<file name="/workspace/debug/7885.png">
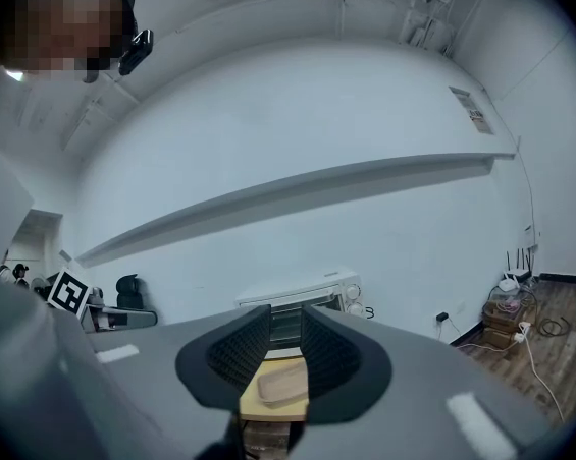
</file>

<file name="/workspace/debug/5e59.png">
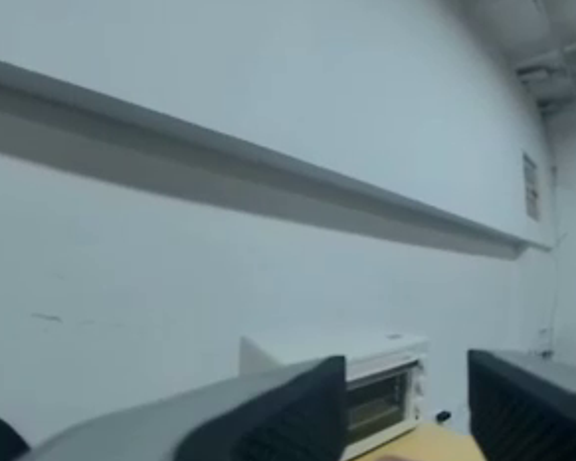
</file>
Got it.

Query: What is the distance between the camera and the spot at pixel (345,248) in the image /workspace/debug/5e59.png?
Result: approx. 1245 mm
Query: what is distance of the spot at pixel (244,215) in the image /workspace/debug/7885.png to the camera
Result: approx. 1006 mm
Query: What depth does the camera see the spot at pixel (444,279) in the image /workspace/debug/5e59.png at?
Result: approx. 1550 mm
